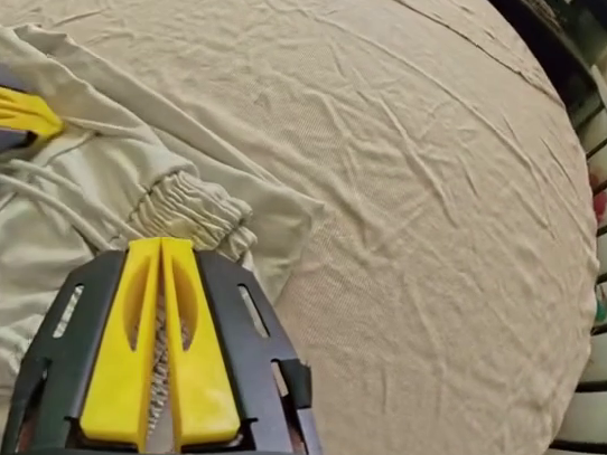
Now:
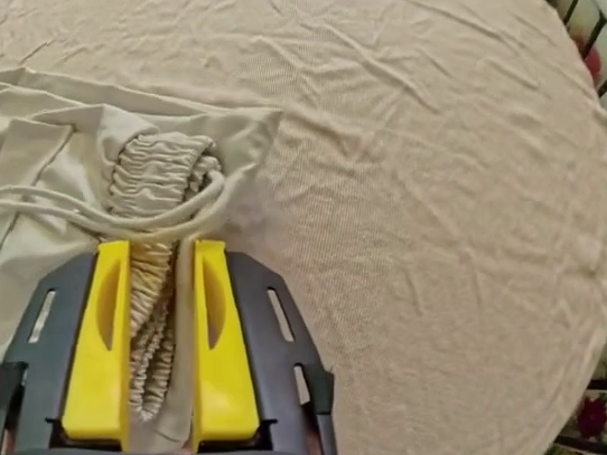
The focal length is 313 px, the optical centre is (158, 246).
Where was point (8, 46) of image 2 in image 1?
[48, 2]
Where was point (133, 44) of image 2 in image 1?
[184, 49]
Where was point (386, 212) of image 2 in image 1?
[384, 311]
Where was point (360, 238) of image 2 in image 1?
[353, 330]
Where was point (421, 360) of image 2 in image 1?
[372, 453]
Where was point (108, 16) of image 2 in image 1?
[164, 8]
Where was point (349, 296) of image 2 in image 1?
[328, 382]
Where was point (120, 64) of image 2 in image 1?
[164, 66]
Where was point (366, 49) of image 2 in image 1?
[412, 141]
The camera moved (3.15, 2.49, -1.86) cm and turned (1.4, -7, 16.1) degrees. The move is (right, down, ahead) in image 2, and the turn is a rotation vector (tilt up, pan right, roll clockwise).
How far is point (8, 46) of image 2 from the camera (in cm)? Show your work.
Match in image 1: (48, 2)
Lens distortion: too large to triangulate
Depth ~ 38.1 cm
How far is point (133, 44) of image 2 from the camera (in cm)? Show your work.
Match in image 1: (184, 49)
Lens distortion: too large to triangulate
Depth ~ 29.8 cm
